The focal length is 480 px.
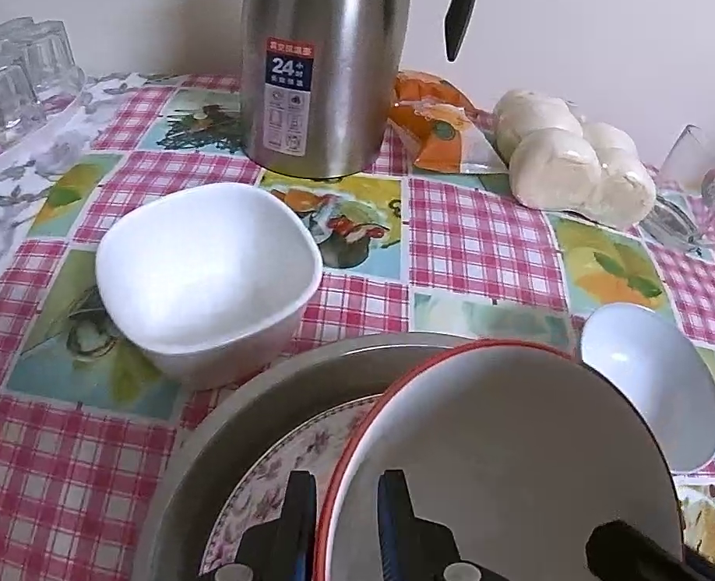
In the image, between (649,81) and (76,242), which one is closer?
(76,242)

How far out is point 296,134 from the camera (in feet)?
1.152

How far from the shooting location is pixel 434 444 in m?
0.135

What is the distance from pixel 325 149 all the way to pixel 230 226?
124 mm

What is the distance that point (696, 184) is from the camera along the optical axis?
371 mm

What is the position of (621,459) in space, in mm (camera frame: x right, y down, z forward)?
(83, 50, 126)

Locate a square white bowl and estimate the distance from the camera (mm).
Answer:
[207, 279], 289 mm

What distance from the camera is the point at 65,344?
25.0 cm

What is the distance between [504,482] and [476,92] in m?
0.487

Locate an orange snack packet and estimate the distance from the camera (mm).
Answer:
[433, 124], 385 mm

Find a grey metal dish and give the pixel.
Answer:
(223, 435)

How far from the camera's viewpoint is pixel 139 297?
0.248 m

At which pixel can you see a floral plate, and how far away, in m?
(255,497), 0.165 m

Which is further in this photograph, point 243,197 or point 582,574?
point 243,197

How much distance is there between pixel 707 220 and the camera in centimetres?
38.0

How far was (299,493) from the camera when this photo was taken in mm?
101

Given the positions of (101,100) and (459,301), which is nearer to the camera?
(459,301)

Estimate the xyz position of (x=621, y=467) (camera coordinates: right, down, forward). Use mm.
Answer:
(84, 52, 126)

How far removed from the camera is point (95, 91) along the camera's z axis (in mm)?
458

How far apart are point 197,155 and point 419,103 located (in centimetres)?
20.2

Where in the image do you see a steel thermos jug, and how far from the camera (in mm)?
(339, 30), 294 mm

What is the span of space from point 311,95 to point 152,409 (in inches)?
9.32
